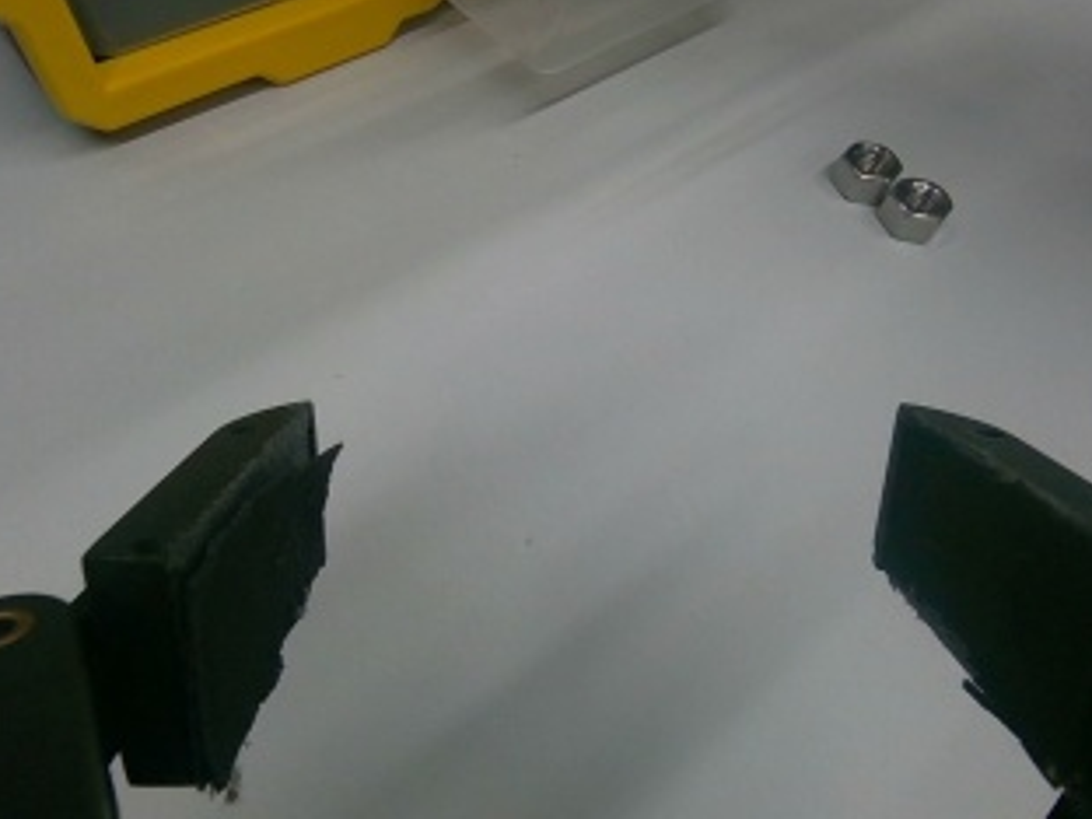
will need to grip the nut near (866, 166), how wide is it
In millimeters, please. approx. 24 millimeters
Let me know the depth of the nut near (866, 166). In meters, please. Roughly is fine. approx. 0.29 meters
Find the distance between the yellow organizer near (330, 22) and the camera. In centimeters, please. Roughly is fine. approx. 30 centimeters
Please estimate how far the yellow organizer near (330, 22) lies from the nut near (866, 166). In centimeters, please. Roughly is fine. approx. 21 centimeters
